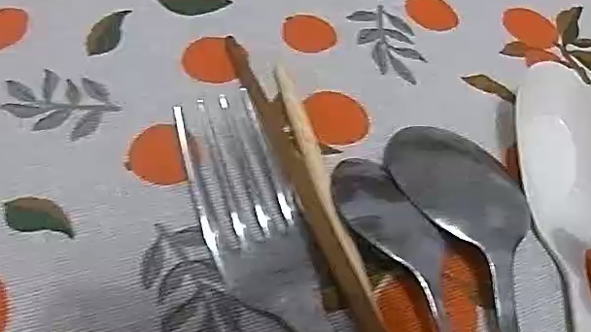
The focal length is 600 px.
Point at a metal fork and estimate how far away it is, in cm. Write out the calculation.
Location: (251, 224)
Opposite edges: (227, 287), (309, 254)
Apparent size = √((309 − 227)² + (287 − 254)²) = 88 px
True size ≈ 2.3 cm
Distance from the camera = focal length × true size ÷ apparent size = 600 × 2.3 ÷ 88 = 15.7 cm
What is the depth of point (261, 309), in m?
0.146
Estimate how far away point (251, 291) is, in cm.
14.8
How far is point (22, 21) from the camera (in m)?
0.180
